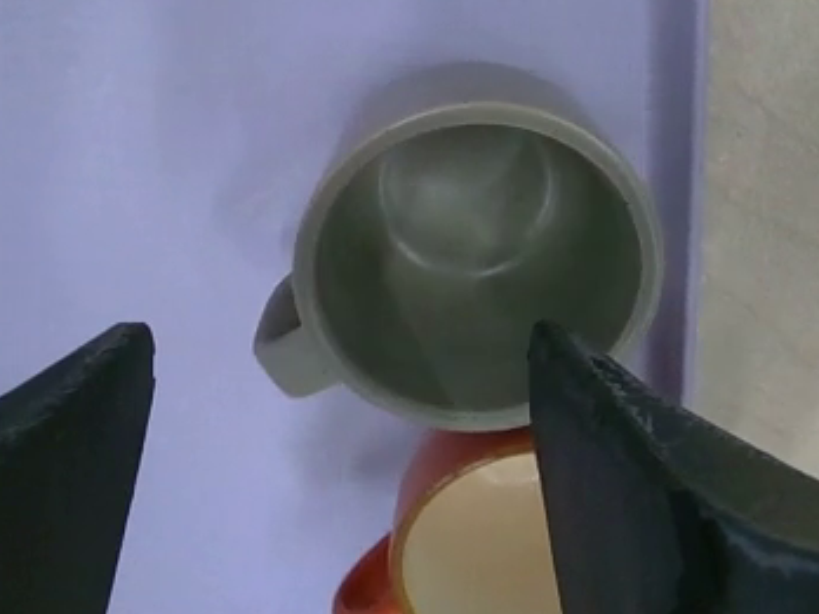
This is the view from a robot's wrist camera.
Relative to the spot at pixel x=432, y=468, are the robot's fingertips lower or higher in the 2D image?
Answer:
Higher.
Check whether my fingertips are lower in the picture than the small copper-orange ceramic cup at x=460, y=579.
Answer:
No.
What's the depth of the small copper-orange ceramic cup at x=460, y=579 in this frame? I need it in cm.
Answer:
About 19.4 centimetres.
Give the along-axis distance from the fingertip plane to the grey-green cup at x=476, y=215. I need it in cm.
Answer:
About 6.0 centimetres.
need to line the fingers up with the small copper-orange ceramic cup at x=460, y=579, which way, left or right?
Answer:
Right.
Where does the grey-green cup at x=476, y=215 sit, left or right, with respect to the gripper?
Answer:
Right.
